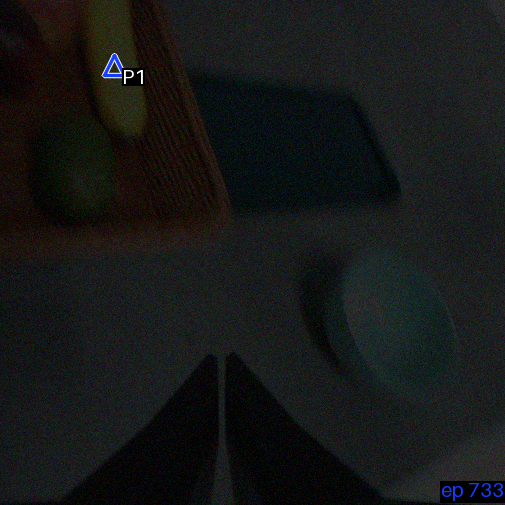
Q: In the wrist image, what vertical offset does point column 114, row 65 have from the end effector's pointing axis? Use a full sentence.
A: From the hand camera's perspective, point column 114, row 65 is offset from the gripper centerline by 7.7 cm up.
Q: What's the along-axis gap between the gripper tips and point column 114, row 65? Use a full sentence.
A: Along the gripper's pointing direction, point column 114, row 65 lies ahead of the fingertips by 30.0 cm.
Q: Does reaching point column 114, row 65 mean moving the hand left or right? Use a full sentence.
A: Aligning the TCP with point column 114, row 65 requires a shift to the left.
